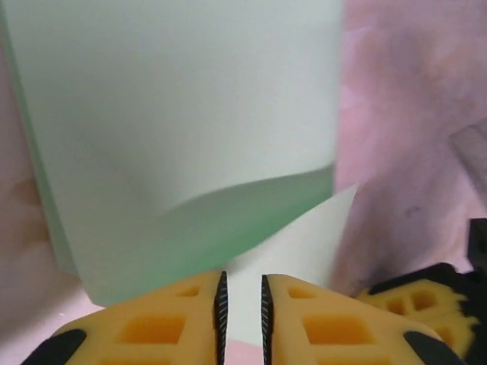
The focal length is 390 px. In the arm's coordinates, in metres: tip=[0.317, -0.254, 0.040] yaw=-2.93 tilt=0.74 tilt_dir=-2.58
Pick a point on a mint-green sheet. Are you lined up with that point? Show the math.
Mint-green sheet: pixel (171, 39)
Spot straight below the gripper: (187, 252)
Gap right in the picture ≈ -0.002 m
Gap up in the picture ≈ 0.060 m
Picture right, in the arm's axes = (cos(yaw), sin(yaw)) = (cos(-2.93), sin(-2.93)) = (-0.978, -0.210)
Picture up, in the arm's axes = (-sin(yaw), cos(yaw)) = (0.210, -0.978)
Move = gap right × picture right + gap up × picture up = -0.002 × (-0.978, -0.210) + 0.060 × (0.210, -0.978) = (0.015, -0.058) m
New position = tip + move = (0.317, -0.254) + (0.015, -0.058) = (0.332, -0.312) m
Length of the move = √(0.015² + (-0.058)²) = 0.060 m
Lined up (within 0.02 m)? 0.060 ≥ 0.02, so no
